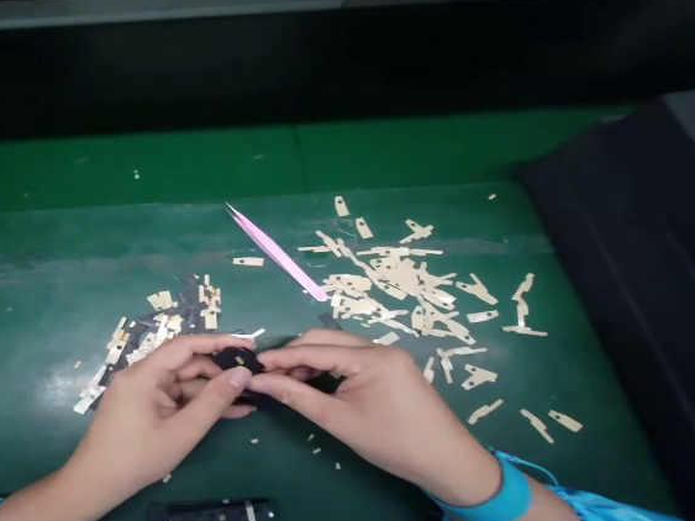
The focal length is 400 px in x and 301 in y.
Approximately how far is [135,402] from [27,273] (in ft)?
0.618

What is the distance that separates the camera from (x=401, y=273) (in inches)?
14.29

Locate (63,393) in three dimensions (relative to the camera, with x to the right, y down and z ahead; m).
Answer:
(-0.201, 0.127, 0.230)

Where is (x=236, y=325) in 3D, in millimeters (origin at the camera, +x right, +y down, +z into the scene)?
(-83, 66, 297)

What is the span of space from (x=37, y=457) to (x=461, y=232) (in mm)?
414

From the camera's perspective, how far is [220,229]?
33.1 centimetres

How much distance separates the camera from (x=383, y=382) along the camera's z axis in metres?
0.217

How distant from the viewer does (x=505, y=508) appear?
0.709 ft

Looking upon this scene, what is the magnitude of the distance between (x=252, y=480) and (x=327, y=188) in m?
0.320

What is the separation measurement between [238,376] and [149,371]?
0.056 meters

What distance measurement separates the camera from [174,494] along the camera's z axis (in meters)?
0.225

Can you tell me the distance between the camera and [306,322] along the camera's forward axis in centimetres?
31.8

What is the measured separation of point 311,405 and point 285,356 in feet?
0.130

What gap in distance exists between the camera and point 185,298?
11.56 inches

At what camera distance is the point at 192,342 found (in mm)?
217

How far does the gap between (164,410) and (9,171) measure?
0.342 metres

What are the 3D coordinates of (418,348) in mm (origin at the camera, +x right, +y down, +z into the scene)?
(52, 92, 335)

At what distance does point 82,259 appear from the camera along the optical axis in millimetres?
282
